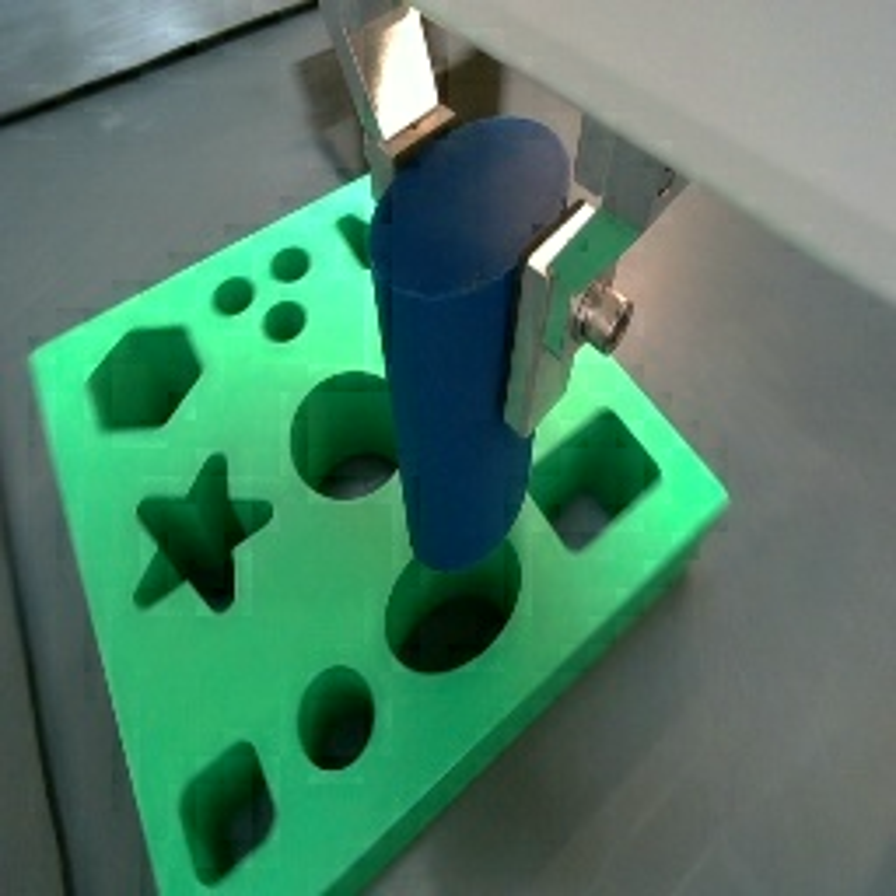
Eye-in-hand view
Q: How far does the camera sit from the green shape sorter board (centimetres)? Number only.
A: 19.0
